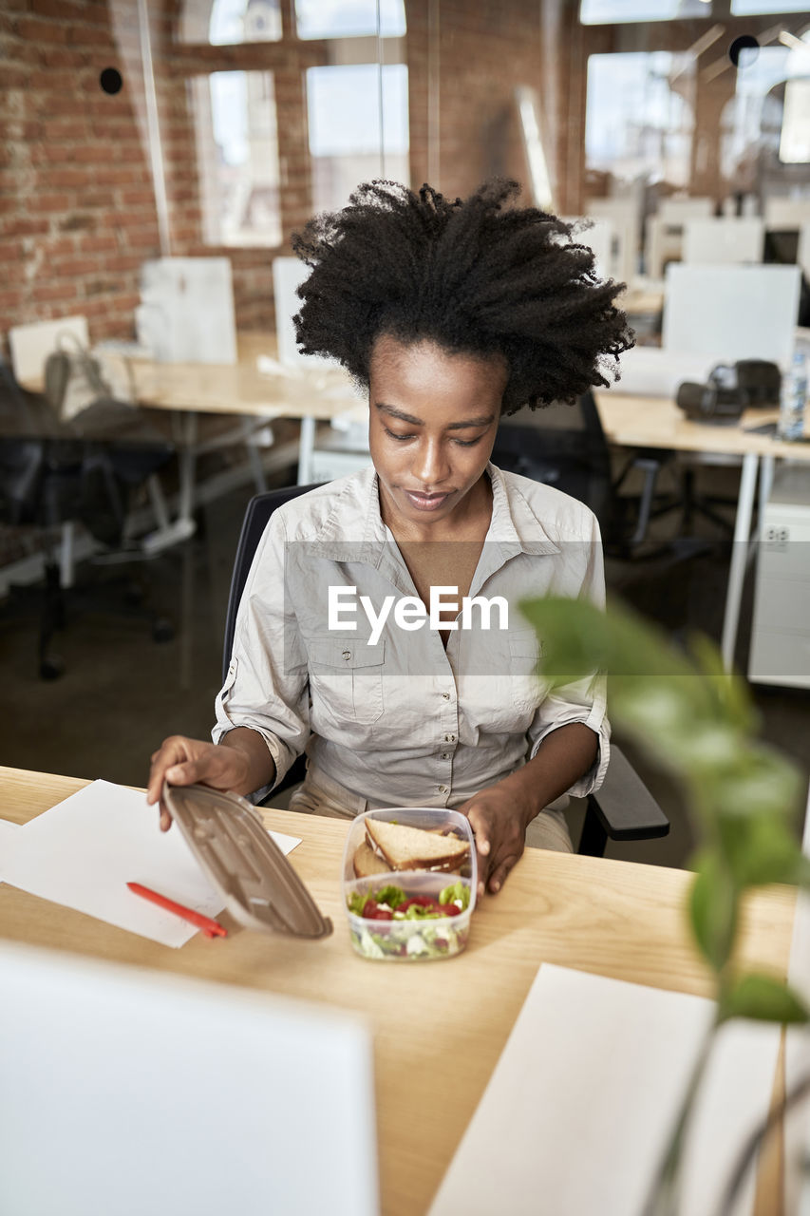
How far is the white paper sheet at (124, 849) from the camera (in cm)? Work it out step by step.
Edges: (13, 829), (225, 909)
True span across the view ≈ 22.6 cm
Span in the image = √((225 - 13)² + (909 - 829)²) = 227 px
Focal length ≈ 1050 px
Distance = focal length · true span / span in the image = 1050 · 22.6 / 227 = 104.5 cm
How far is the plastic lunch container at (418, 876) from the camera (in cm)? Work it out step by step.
Edges: (409, 808), (409, 963)
True span across the view ≈ 13.3 cm
Span in the image = 963 - 808 = 155 px
Distance = focal length · true span / span in the image = 1050 · 13.3 / 155 = 90.1 cm
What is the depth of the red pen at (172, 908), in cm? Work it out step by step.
Edges: (131, 882), (226, 936)
True span across the view ≈ 9.9 cm
Span in the image = √((226 - 131)² + (936 - 882)²) = 109 px
Distance = focal length · true span / span in the image = 1050 · 9.9 / 109 = 95.4 cm
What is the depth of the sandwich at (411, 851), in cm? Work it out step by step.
Edges: (359, 846), (463, 864)
True span across the view ≈ 10.0 cm
Span in the image = √((463 - 359)² + (864 - 846)²) = 106 px
Distance = focal length · true span / span in the image = 1050 · 10.0 / 106 = 99.1 cm
